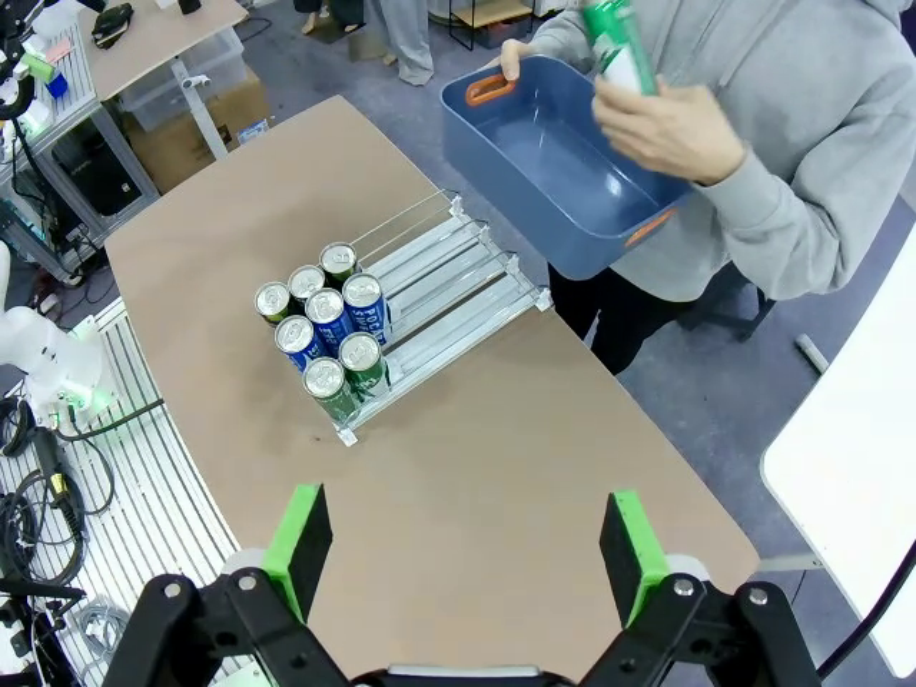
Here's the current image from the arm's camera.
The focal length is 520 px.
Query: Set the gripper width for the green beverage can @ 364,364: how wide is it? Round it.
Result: 0.05m
